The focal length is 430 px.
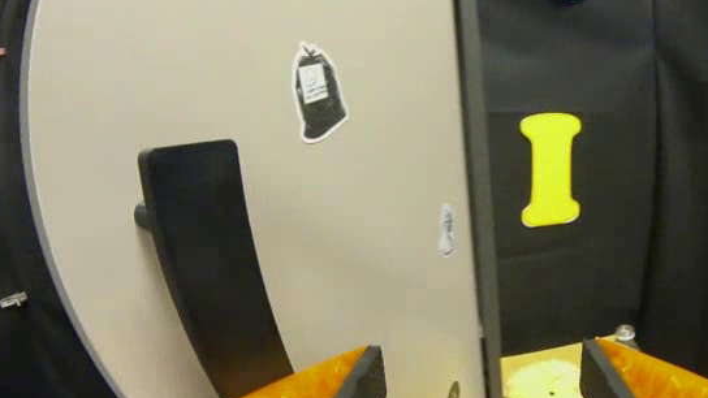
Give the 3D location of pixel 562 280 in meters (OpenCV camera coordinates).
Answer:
(0.493, 0.237, 0.930)

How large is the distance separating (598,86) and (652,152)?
0.822 feet

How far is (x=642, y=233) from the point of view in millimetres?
901

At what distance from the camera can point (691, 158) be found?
768mm

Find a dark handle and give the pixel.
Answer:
[207, 264]

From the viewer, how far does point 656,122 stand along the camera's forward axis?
845 millimetres

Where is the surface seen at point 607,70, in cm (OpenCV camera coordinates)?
(57.6, -34.7, 82.4)

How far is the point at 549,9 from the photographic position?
31.39 inches

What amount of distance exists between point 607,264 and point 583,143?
36.5 cm

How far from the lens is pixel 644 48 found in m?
0.81

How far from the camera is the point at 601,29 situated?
0.80 m

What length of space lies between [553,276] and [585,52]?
623 mm

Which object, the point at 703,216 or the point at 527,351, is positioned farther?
the point at 527,351

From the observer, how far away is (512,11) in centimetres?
80.0

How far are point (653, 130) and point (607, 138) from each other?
149 mm

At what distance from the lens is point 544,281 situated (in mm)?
930

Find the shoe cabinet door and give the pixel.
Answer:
(262, 113)
